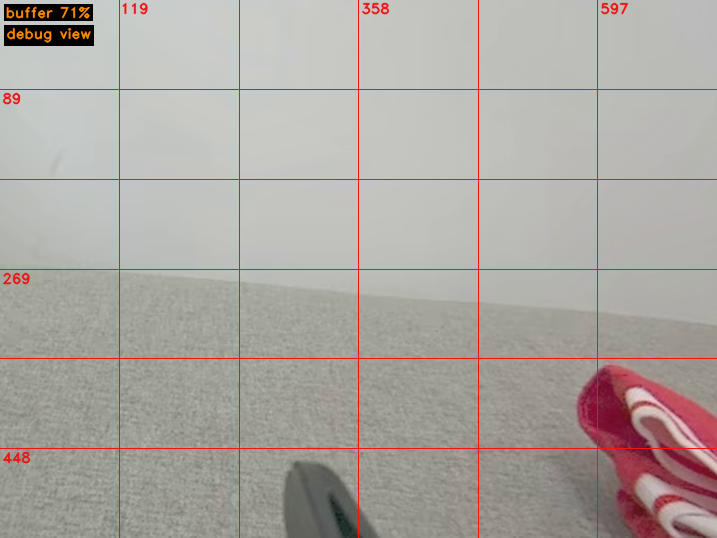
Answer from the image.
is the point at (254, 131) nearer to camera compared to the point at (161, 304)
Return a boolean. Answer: false
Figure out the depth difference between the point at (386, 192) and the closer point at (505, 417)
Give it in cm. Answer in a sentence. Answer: The difference in camera distance, the point at (386, 192) minus the point at (505, 417), is 29.4 cm.
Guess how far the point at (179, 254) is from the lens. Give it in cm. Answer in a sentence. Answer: The distance from the camera to the point at (179, 254) is 57.4 cm.
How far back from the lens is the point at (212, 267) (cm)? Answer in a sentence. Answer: Looking through the camera, the point at (212, 267) is about 58.3 cm away.
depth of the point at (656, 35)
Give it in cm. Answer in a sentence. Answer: The point at (656, 35) appears at a camera distance of 57.0 cm.
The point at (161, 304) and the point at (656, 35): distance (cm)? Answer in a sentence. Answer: distance from the point at (161, 304) to the point at (656, 35) is roughly 39.6 cm
